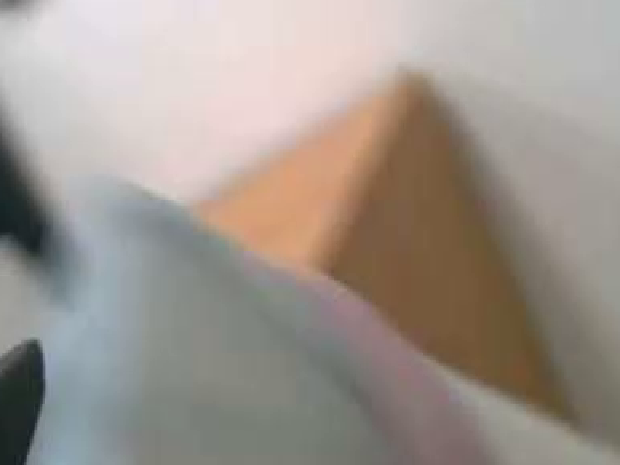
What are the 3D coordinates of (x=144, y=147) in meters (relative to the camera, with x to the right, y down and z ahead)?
(-0.181, -0.069, 0.854)

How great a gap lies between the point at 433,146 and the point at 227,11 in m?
0.228

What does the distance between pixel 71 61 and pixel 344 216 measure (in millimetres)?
427

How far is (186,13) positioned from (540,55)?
0.335 m

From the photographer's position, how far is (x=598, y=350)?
746 mm

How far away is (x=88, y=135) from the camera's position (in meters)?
0.876

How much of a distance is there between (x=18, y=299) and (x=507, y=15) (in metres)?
0.557

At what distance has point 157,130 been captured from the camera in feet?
2.744

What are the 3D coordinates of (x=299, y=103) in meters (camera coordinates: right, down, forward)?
(-0.010, -0.093, 0.758)

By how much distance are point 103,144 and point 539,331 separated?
49.1 cm

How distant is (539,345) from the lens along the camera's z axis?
73.5cm

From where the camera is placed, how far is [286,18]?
72.7 cm

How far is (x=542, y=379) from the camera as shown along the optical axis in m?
0.725

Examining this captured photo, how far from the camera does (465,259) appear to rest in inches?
25.57

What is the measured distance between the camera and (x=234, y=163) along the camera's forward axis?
2.680 ft

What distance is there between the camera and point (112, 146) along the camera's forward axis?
34.26 inches

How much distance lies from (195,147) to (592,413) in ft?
1.488

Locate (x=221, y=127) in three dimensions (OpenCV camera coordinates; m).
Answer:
(-0.091, -0.081, 0.805)
